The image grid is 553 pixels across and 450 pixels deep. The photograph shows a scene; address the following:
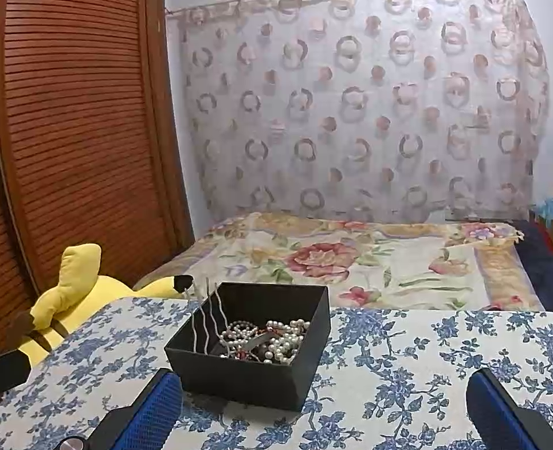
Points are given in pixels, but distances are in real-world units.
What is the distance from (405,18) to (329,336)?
2063mm

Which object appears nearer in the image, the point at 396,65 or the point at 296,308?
the point at 296,308

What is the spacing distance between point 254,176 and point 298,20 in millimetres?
1070

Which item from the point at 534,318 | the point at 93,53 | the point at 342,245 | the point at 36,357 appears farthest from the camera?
the point at 342,245

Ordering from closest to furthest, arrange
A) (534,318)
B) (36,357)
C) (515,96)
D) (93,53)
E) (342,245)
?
1. (534,318)
2. (36,357)
3. (93,53)
4. (342,245)
5. (515,96)

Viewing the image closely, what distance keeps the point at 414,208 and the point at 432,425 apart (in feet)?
6.63

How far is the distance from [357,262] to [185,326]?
0.93 metres

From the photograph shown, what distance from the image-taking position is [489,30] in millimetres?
1583

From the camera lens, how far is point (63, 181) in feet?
3.13

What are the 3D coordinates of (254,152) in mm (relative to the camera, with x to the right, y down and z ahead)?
(-149, -479, 2303)

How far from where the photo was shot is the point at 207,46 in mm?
2160

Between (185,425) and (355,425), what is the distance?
0.15m

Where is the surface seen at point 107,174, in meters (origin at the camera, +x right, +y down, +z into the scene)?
(-0.603, -0.195, 1.151)

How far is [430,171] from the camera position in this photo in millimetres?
1993

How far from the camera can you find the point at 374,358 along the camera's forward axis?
326 mm

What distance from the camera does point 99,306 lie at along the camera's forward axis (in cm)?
71.6

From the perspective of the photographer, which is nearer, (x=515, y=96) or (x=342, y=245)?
(x=342, y=245)

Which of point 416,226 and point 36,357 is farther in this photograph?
point 416,226

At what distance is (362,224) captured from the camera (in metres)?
1.52

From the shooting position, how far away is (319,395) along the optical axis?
0.29 metres

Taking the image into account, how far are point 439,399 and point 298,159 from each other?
2.05 meters

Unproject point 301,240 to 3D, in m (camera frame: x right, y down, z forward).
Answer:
(0.101, 0.063, 1.458)

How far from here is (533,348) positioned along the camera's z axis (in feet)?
0.92
